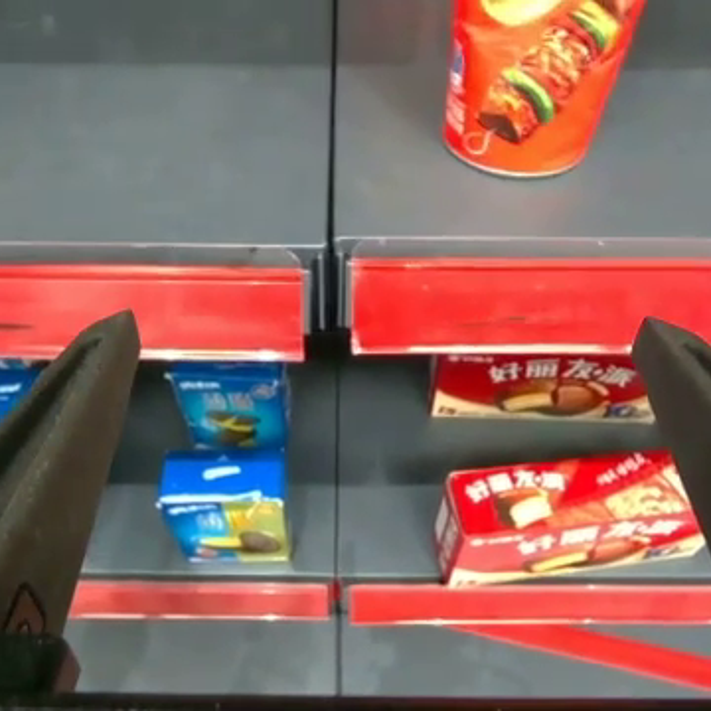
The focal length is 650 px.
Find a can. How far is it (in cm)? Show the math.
Location: (538, 50)
Endpoints: (449, 88), (611, 88)
Size in the image = 611 − 449 = 162 px
Actual size ≈ 6.3 cm
Depth = focal length × actual size ÷ size in the image = 650 × 6.3 ÷ 162 = 25.3 cm
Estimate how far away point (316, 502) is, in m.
0.614
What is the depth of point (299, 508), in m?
0.611
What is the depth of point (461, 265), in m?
0.250
